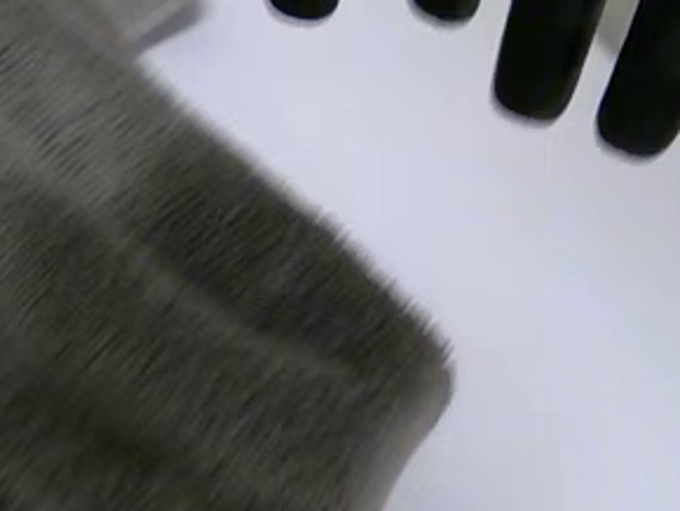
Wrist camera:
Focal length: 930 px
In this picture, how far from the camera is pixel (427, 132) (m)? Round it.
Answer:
0.46 m.
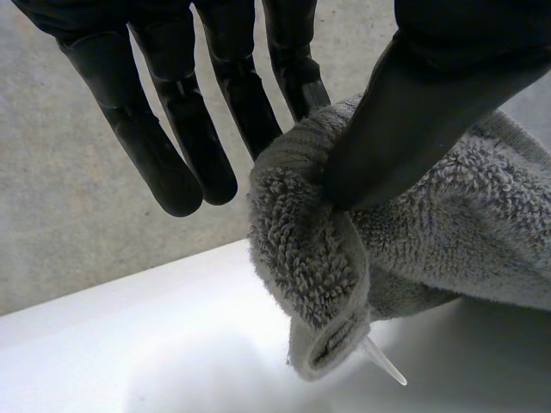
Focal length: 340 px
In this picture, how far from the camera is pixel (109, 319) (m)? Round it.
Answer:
0.44 m.
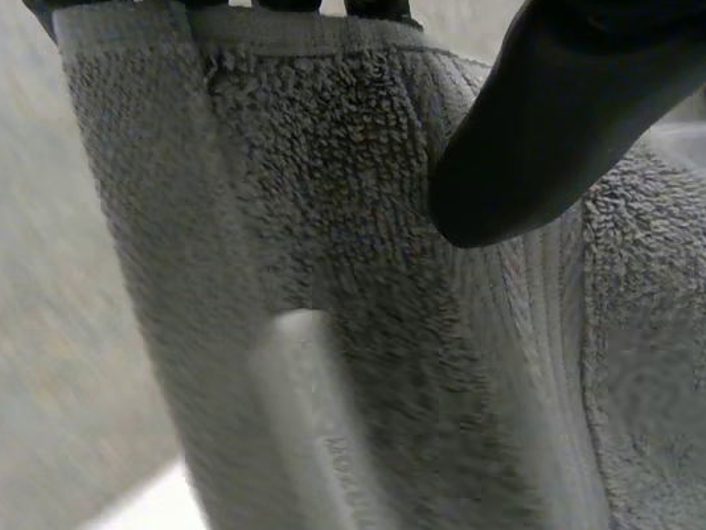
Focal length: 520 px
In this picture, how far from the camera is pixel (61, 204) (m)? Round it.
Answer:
0.58 m.
